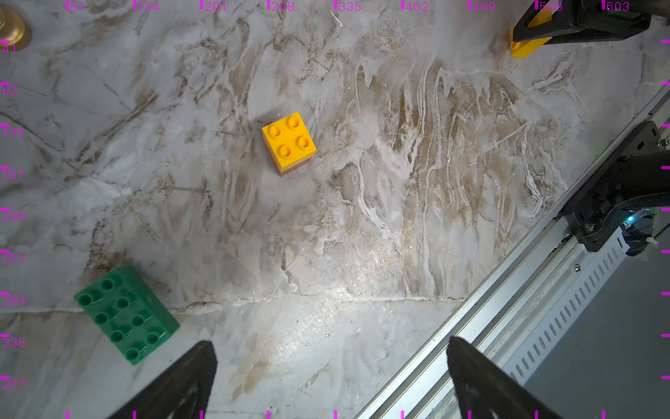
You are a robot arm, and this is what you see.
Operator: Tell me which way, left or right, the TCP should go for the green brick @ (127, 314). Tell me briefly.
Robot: Left, that's it.
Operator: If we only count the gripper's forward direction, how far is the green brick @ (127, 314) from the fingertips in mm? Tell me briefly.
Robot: 63 mm in the pointing direction.
